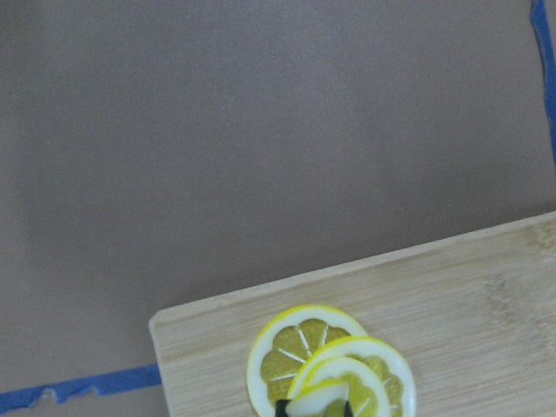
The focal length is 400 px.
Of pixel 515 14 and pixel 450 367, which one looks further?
pixel 515 14

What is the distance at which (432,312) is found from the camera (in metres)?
0.179

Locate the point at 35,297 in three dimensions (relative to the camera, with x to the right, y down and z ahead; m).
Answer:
(-0.115, 0.043, 0.188)

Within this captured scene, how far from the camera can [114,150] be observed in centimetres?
19.2

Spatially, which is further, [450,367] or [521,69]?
[521,69]

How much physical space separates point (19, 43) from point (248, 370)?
7.28 inches

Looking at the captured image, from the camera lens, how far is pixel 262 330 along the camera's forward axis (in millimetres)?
174

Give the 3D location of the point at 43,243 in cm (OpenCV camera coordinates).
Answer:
(-11.1, 1.7, 18.9)

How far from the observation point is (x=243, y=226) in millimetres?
195

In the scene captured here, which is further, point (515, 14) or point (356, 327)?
point (515, 14)

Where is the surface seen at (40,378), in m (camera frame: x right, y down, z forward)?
(-0.112, 0.080, 0.187)

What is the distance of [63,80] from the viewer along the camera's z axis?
0.191 metres

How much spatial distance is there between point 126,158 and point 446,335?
16.9cm

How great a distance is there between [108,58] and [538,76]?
215mm

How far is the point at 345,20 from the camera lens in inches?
7.85

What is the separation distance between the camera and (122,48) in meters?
0.193

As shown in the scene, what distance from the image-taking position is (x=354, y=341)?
0.544 feet

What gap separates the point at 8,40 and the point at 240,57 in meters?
0.110

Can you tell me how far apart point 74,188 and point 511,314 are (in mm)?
210

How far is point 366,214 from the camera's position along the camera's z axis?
19.8 cm
